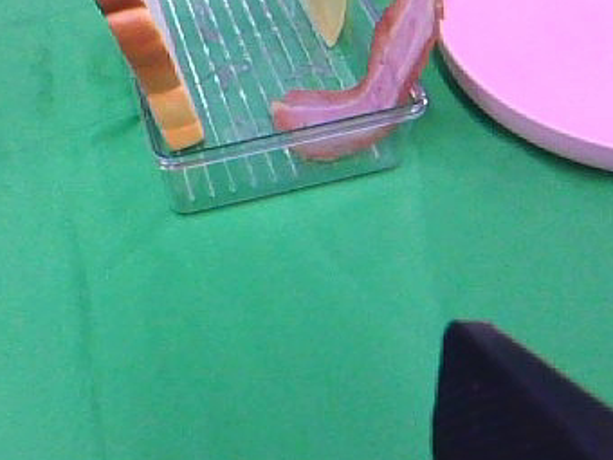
Advance the TCP 770 millimeters along its approach direction: would it remain short of the ham strip at (379, 69)? Reply YES or NO.
Answer: NO
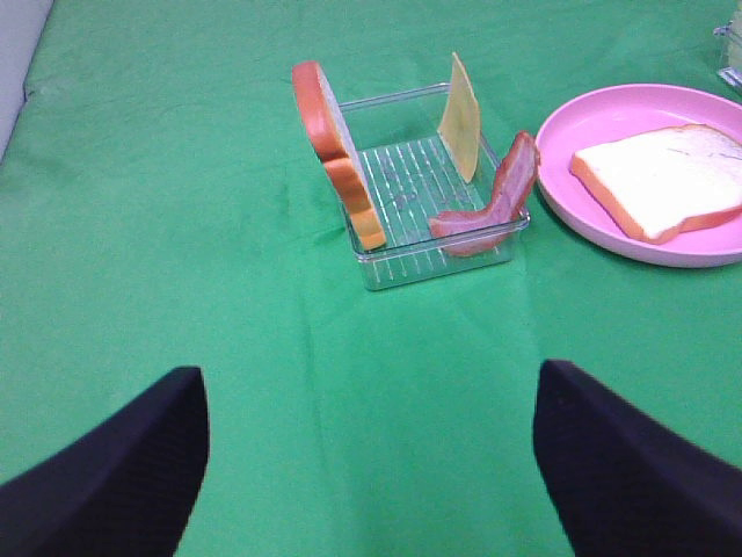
Advance the TCP 500 millimeters along its approach direction: would it remain short of the plate at (555, 174)? Reply YES or NO.
Answer: NO
